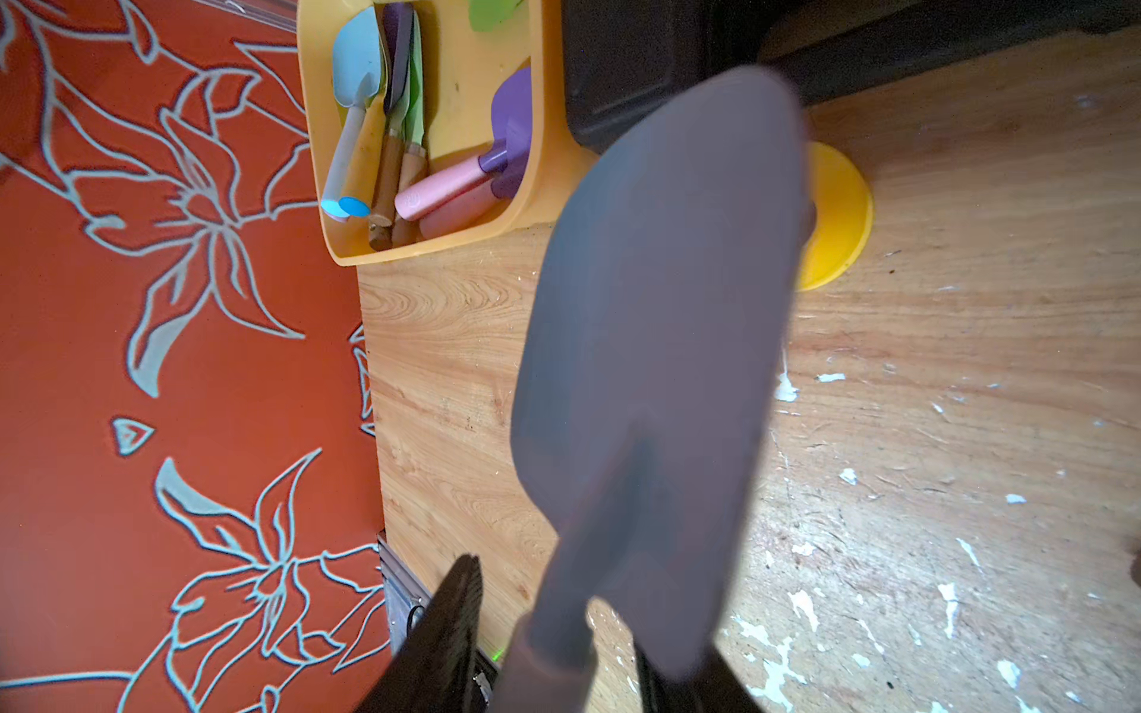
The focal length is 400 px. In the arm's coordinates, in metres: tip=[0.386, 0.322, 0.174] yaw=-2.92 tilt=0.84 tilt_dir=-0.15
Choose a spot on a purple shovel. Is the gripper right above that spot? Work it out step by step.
Purple shovel: pixel (446, 184)
Going straight down, the gripper lands at: (783, 413)
Gap right in the picture ≈ -0.256 m
Gap up in the picture ≈ 0.129 m
Picture right, in the arm's axes = (cos(yaw), sin(yaw)) = (cos(-2.92), sin(-2.92)) = (-0.976, -0.220)
Picture up, in the arm's axes = (-sin(yaw), cos(yaw)) = (0.220, -0.976)
Move = gap right · picture right + gap up · picture up = -0.256 · (-0.976, -0.220) + 0.129 · (0.220, -0.976) = (0.278, -0.070) m
Goal = tip + move = (0.386, 0.322) + (0.278, -0.070) = (0.664, 0.252) m
Distance to move = √(0.278² + (-0.070)²) = 0.287 m
Lined up (within 0.02 m)? 0.287 ≥ 0.02, so no
